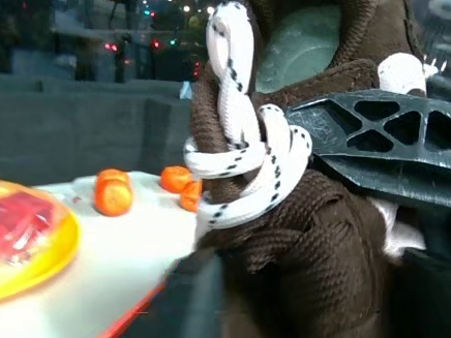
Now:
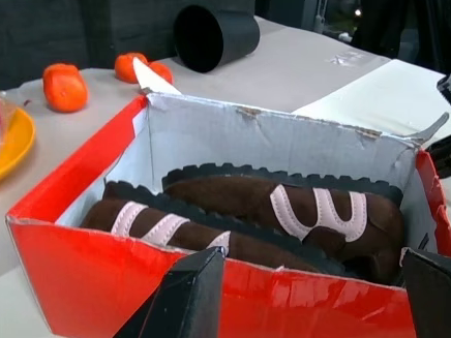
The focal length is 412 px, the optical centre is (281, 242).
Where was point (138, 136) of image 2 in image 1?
hidden
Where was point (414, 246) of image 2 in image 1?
out of view
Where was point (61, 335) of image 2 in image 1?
out of view
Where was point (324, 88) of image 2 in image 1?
hidden
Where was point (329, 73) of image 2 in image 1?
hidden
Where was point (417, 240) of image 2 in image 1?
out of view
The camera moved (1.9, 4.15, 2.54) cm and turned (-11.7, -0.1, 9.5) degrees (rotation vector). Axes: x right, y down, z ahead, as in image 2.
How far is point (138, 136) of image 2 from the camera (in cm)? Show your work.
In image 1: hidden, so can't triangulate
Depth ≈ 25.6 cm
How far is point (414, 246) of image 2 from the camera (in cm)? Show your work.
In image 1: out of view, so can't triangulate
Depth ≈ 22.9 cm
